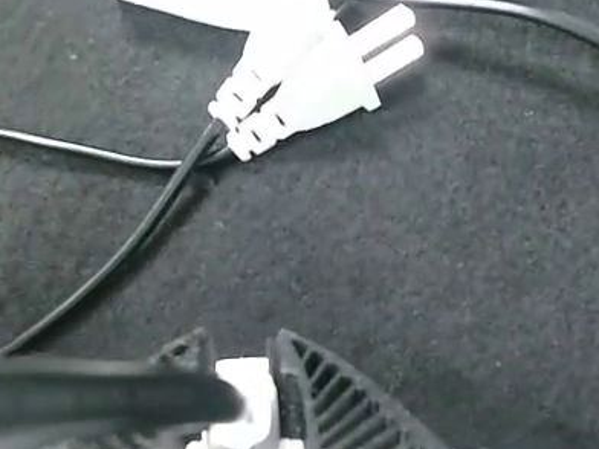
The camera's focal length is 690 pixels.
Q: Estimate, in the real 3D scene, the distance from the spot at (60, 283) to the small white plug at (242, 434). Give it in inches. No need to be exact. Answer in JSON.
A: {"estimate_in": 3}
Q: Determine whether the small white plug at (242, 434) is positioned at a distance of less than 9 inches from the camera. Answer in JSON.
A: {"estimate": true}
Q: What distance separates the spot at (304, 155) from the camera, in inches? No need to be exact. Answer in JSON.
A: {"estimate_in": 7}
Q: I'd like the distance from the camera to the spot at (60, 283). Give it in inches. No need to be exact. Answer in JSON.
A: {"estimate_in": 7}
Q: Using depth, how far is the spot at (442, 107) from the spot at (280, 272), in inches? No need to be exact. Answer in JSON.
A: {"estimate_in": 2}
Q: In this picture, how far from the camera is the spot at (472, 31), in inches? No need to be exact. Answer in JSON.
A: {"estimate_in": 7}
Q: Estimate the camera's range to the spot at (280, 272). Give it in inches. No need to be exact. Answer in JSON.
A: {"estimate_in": 7}
